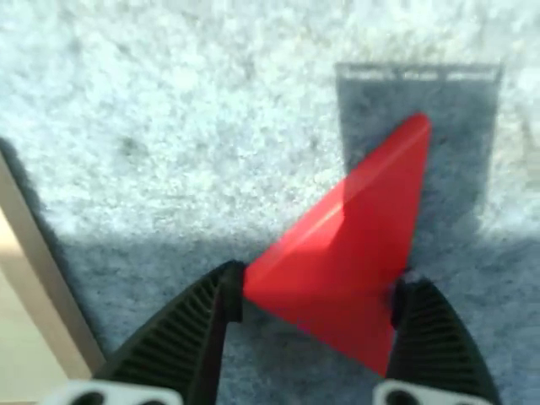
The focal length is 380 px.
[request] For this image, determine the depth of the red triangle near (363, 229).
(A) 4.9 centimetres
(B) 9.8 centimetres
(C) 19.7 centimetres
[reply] B
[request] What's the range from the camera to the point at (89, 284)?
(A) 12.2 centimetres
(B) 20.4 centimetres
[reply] A
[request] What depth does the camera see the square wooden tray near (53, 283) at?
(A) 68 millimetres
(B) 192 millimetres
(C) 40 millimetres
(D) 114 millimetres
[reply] D
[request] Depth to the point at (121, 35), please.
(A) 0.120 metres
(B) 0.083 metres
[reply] B
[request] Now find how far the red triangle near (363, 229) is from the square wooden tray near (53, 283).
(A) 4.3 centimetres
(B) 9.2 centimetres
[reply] B
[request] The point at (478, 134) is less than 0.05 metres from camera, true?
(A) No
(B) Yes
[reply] A
